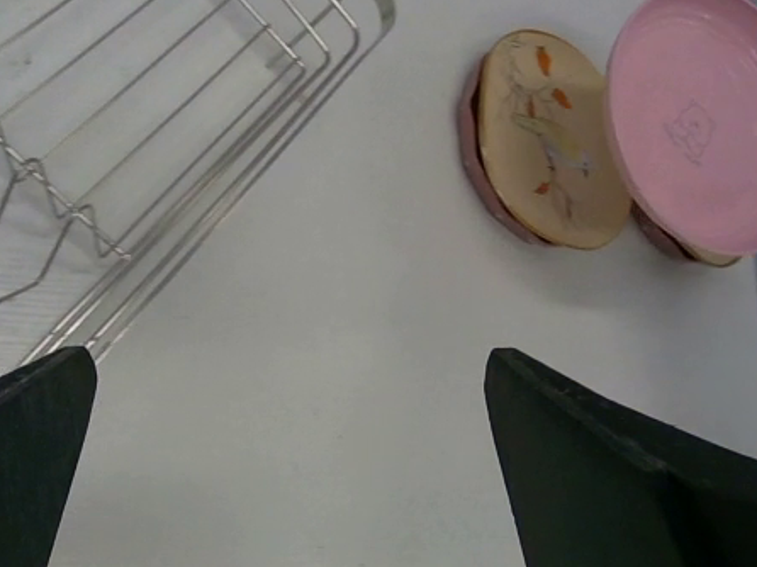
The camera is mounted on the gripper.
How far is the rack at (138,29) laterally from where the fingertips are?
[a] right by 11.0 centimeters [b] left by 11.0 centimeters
b

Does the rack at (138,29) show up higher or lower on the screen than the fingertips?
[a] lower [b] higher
b

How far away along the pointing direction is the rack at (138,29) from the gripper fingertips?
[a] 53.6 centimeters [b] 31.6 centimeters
b

